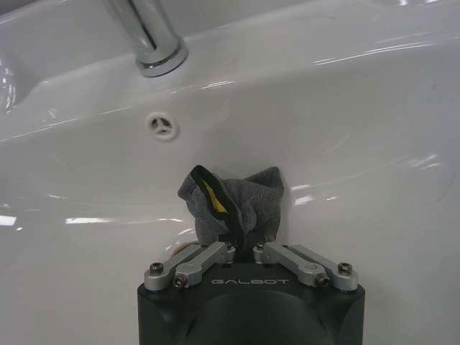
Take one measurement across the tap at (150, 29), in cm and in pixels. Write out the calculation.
Real size ≈ 3.5 cm
Edges: (131, 39), (168, 20)
Size in the image = sqrt((168 - 131)^2 + (39 - 20)^2) = 42 px
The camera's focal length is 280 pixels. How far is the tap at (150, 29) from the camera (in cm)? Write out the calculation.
Depth = focal length * real size / size in the image = 280 * 3.5 / 42 = 23.3 cm
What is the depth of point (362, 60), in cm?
18.9
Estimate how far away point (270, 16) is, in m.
0.253
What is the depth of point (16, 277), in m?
0.310
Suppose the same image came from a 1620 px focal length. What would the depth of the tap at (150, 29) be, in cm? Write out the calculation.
Depth = focal length * real size / size in the image = 1620 * 3.5 / 42 = 135.0 cm
